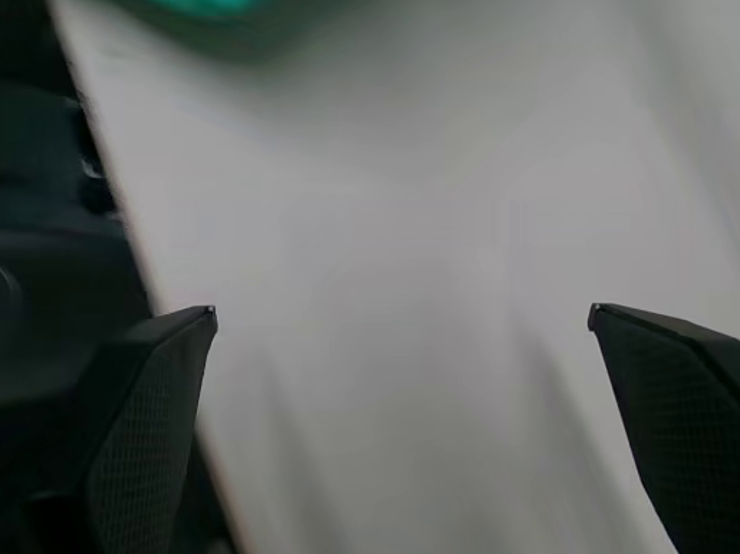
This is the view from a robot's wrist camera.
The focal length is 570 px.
1. The spot at pixel <244, 439> is how far from the camera?
15.2 cm
2. The spot at pixel <466, 329> is how far from the camera?
16.3 cm
3. The spot at pixel <724, 451> is how far from the camera?
7.0 cm
4. The spot at pixel <275, 376> is how far from the camera?
15.5 cm
5. The spot at pixel <140, 348> is how far from the camera?
7.3 cm
6. The spot at pixel <260, 445> is how far from the camera?
15.3 cm
